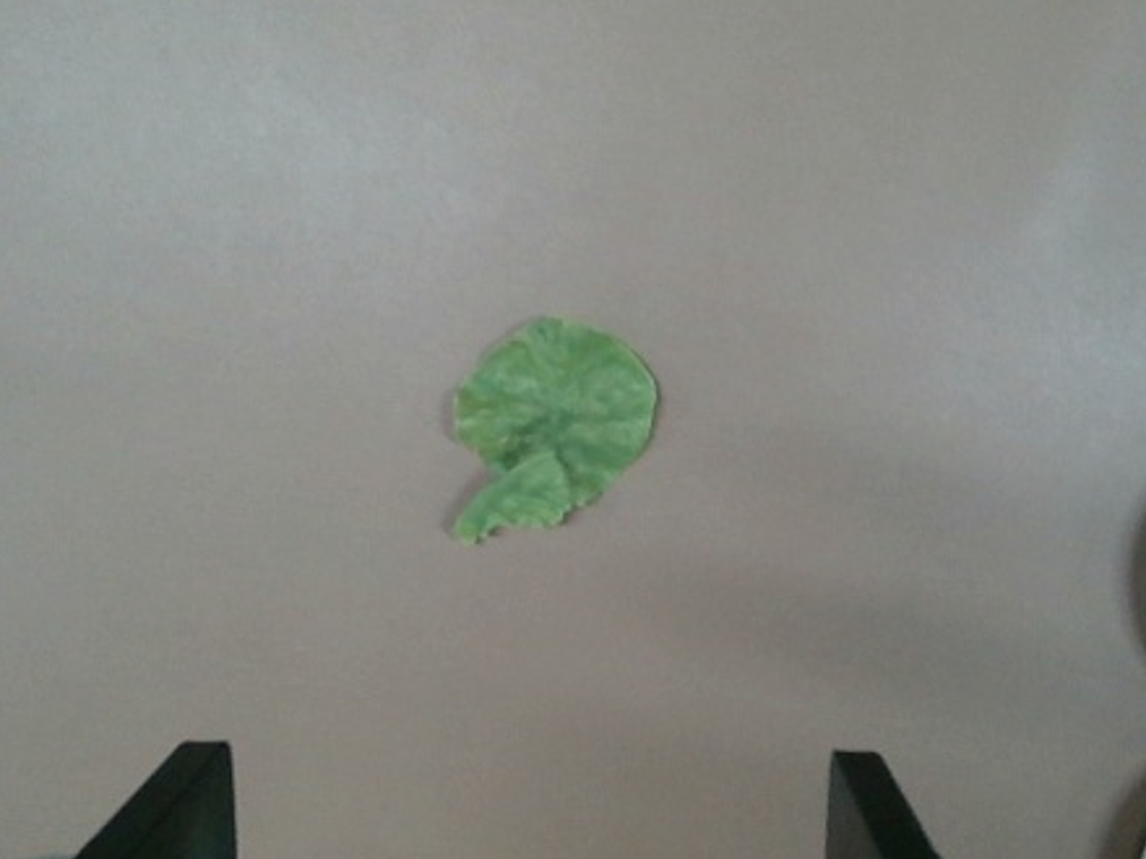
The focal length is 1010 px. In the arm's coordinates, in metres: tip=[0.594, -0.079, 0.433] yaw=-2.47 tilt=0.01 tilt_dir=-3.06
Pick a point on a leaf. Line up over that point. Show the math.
Leaf: at (563, 394)
Spot straight below the gripper: (575, 456)
Error right in the image ≈ -0.006 m
Error up in the image ≈ 0.038 m
Image right, in the arm's axes = (cos(yaw), sin(yaw)) = (cos(-2.47), sin(-2.47)) = (-0.783, -0.622)
Image up, in the arm's axes = (-sin(yaw), cos(yaw)) = (0.622, -0.783)
Move = error right * image right + error up * image up = -0.006 * (-0.783, -0.622) + 0.038 * (0.622, -0.783) = (0.028, -0.026) m
Goal = tip + move = (0.594, -0.079) + (0.028, -0.026) = (0.622, -0.105) m
Distance to move = sqrt(0.028^2 + (-0.026)^2) = 0.038 m
Lined up already (within 0.02 m)? 0.038 >= 0.02, so no
